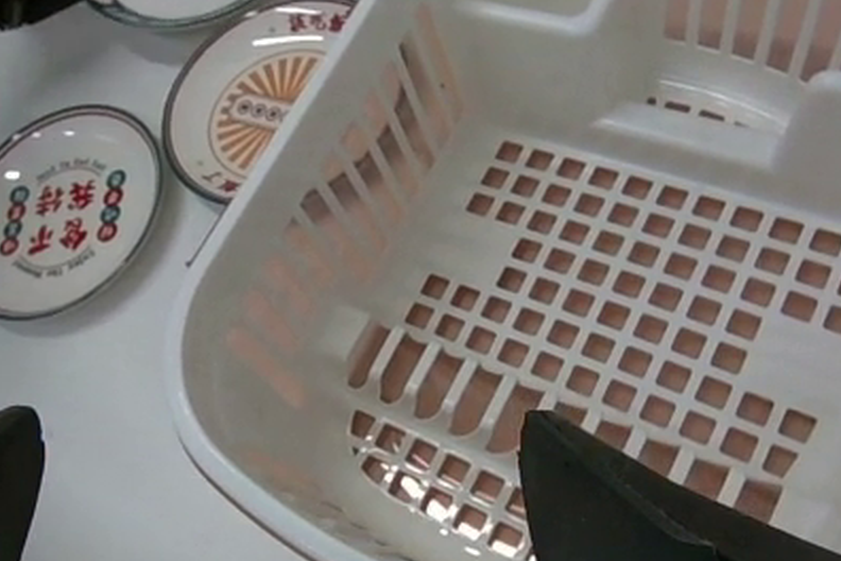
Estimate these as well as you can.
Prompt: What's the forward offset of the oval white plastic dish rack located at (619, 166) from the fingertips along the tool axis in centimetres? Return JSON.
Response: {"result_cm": 33.4}

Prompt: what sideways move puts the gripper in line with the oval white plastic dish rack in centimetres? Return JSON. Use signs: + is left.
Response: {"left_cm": -20.0}

